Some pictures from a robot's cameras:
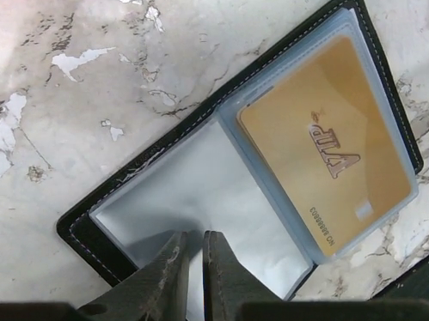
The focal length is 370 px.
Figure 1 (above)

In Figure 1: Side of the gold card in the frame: right.
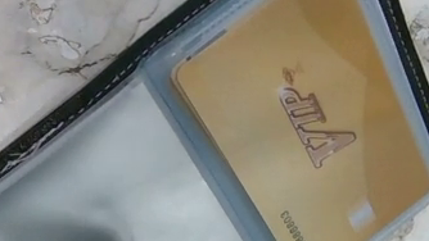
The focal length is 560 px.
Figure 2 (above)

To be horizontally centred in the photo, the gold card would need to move left.
